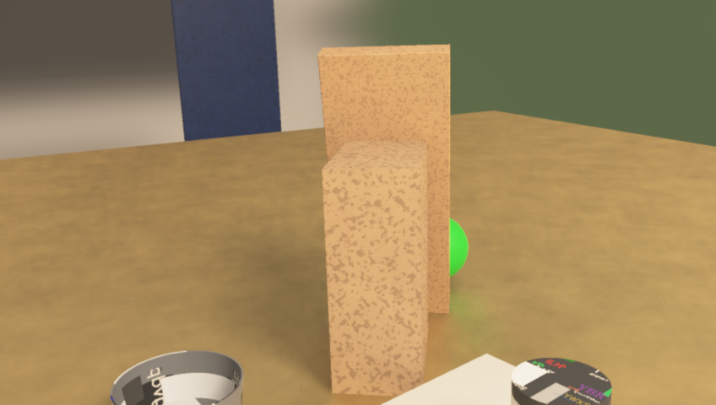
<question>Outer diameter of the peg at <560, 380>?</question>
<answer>approx. 0.042 meters</answer>
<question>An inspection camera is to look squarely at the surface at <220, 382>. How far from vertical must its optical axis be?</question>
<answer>approx. 80 degrees</answer>
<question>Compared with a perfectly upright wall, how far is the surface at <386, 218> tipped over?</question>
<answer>approx. 0 degrees</answer>
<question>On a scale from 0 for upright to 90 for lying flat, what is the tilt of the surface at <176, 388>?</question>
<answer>approx. 11 degrees</answer>
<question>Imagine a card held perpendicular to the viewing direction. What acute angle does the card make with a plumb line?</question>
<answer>approx. 15 degrees</answer>
